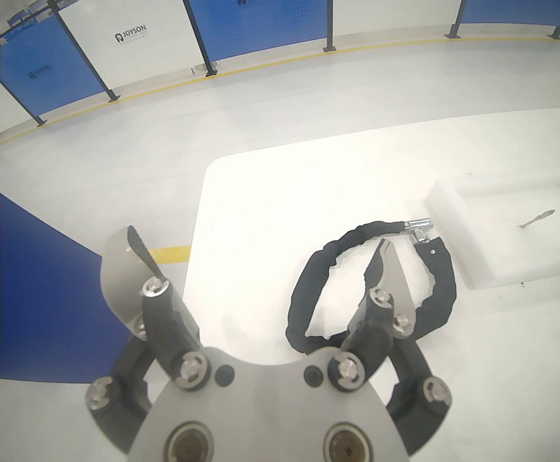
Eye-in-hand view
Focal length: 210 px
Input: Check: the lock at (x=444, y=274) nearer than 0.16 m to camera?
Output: no
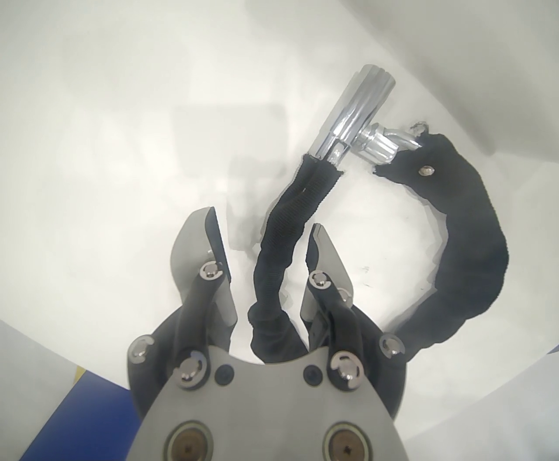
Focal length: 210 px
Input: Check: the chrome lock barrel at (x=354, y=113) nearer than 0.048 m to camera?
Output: no
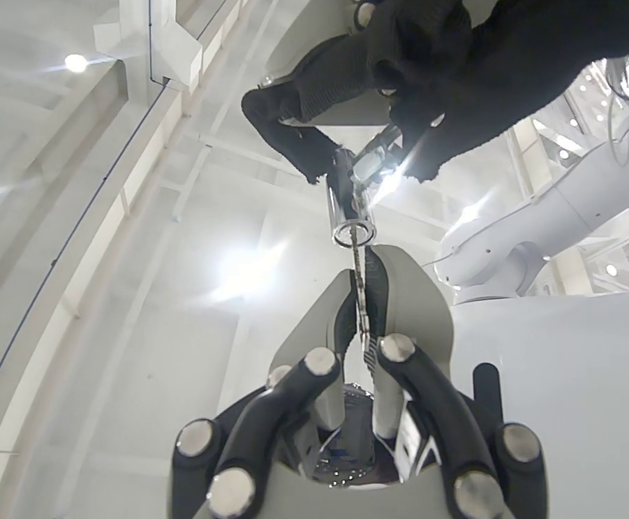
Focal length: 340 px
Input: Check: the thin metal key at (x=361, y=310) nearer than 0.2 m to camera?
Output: yes
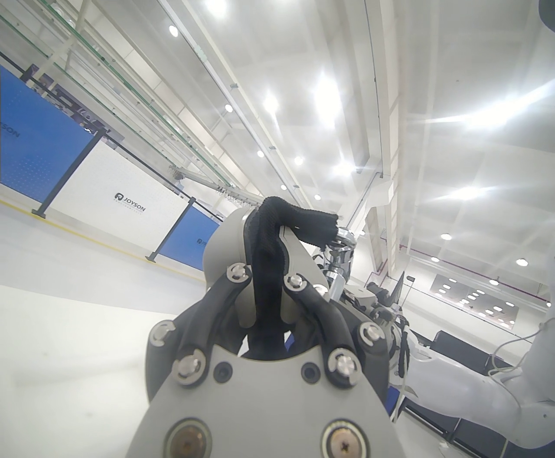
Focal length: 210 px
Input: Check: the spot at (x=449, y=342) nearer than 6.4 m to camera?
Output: yes
